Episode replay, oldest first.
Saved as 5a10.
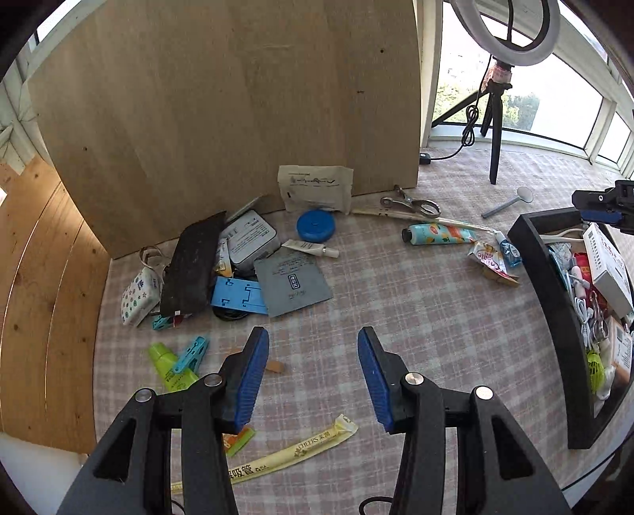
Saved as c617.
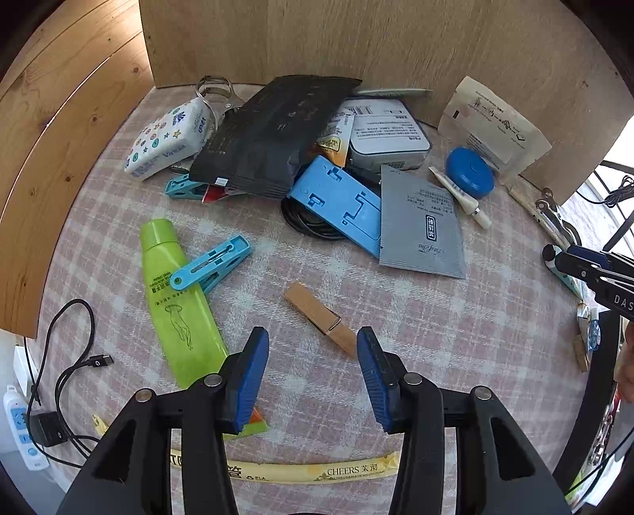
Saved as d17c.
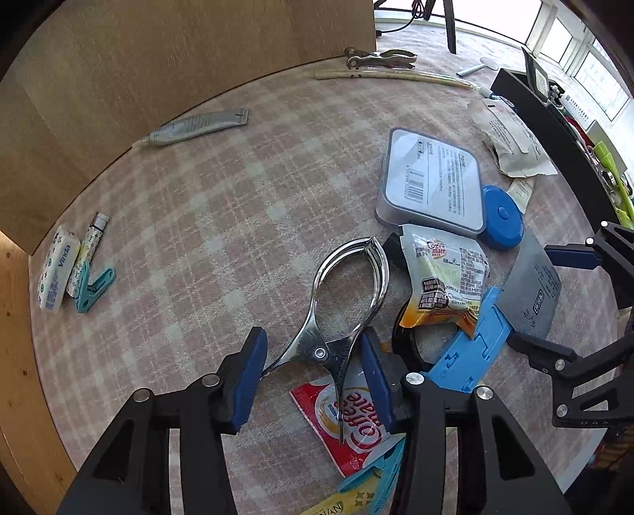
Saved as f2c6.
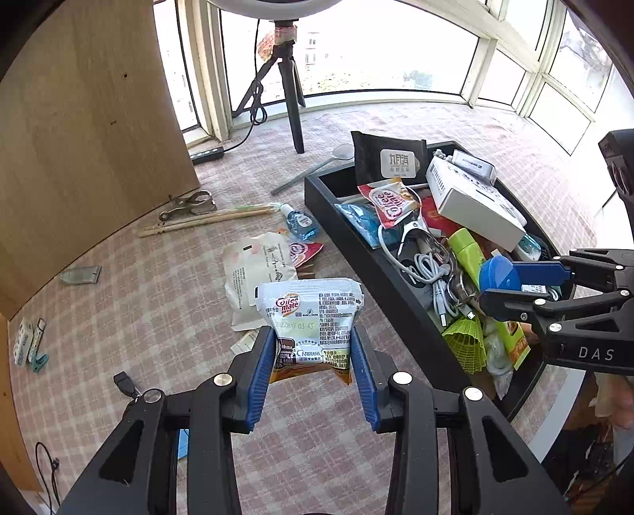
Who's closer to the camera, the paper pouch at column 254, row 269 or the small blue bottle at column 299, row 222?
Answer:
paper pouch
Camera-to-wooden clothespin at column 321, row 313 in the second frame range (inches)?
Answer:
5.4
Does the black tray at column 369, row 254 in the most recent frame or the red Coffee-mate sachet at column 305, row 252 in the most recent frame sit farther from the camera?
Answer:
red Coffee-mate sachet
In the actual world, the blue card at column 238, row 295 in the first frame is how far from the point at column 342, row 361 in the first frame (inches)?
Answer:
5.1
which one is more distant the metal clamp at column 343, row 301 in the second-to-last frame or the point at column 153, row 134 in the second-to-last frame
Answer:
point at column 153, row 134 in the second-to-last frame
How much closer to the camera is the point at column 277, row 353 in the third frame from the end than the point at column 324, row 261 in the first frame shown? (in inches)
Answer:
5.7
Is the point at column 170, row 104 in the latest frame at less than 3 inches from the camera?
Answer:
nope
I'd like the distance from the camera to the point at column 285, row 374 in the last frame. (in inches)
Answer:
4.3
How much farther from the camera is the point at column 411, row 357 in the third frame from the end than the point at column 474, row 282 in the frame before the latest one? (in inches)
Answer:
1.2
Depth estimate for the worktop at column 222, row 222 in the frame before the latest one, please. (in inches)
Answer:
5.8
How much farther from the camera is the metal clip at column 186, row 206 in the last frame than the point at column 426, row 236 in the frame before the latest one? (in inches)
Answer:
6.3
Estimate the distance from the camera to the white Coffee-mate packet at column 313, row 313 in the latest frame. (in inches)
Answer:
4.6
